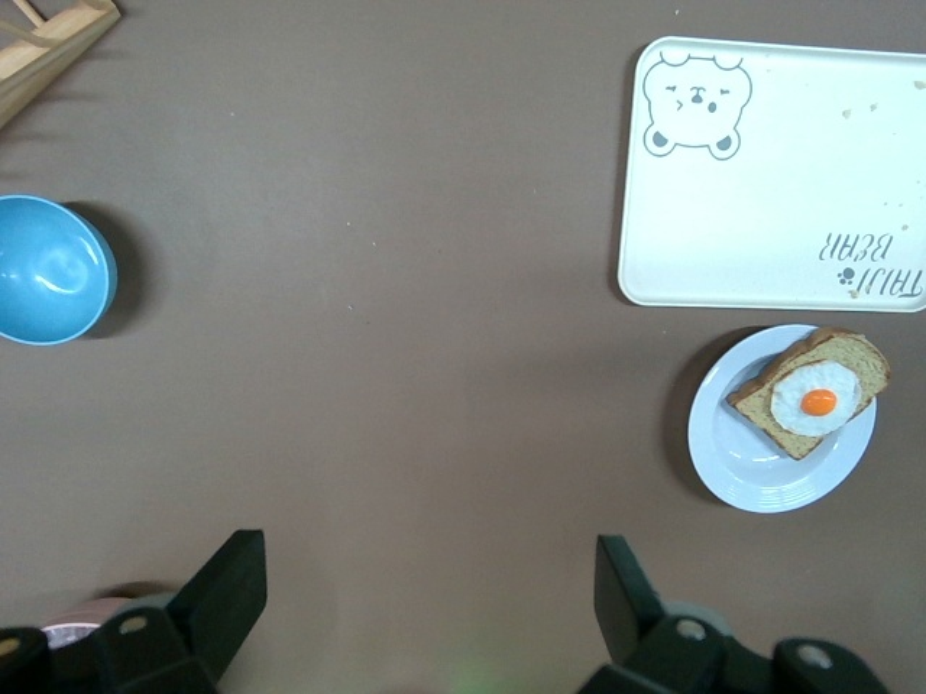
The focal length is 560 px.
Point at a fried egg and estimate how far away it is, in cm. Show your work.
Position in the image: (815, 398)
Edge pixels: (771, 399), (858, 399)
Size in the image = 858 - 771 = 87 px
Actual size ≈ 9.7 cm
Distance from the camera = focal length × actual size / size in the image = 560 × 9.7 / 87 = 62.4 cm
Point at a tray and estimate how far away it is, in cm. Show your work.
Position in the image: (776, 191)
Edge pixels: (771, 306), (778, 45)
Size in the image = √((778 - 771)² + (306 - 45)²) = 261 px
Actual size ≈ 26.8 cm
Distance from the camera = focal length × actual size / size in the image = 560 × 26.8 / 261 = 57.5 cm
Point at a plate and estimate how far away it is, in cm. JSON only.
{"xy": [741, 466], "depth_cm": 64.3}
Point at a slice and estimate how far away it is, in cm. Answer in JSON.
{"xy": [828, 346], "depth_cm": 58.2}
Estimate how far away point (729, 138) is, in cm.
58.1
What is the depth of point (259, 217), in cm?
56.0
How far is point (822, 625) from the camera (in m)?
0.718
